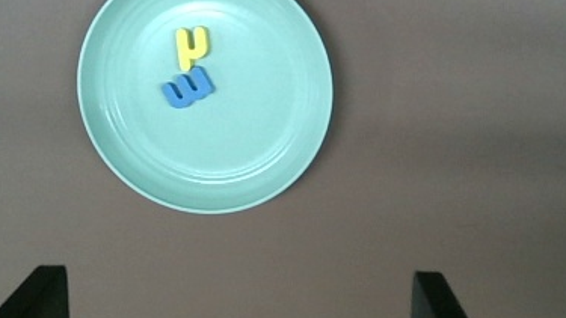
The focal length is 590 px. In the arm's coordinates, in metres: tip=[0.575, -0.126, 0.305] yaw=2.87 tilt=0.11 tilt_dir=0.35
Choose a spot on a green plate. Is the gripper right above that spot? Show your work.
Green plate: at (260, 148)
Spot straight below the gripper: (297, 100)
Gap right in the image ≈ -0.031 m
Gap up in the image ≈ -0.040 m
Image right, in the arm's axes = (cos(yaw), sin(yaw)) = (cos(2.87), sin(2.87)) = (-0.963, 0.268)
Image up, in the arm's axes = (-sin(yaw), cos(yaw)) = (-0.268, -0.963)
Move = gap right × image right + gap up × image up = -0.031 × (-0.963, 0.268) + (-0.040) × (-0.268, -0.963) = (0.041, 0.030) m
Goal = tip + move = (0.575, -0.126) + (0.041, 0.030) = (0.616, -0.096) m
Length of the move = √(0.041² + 0.030²) = 0.051 m
Lined up (within 0.02 m)? 0.051 ≥ 0.02, so no
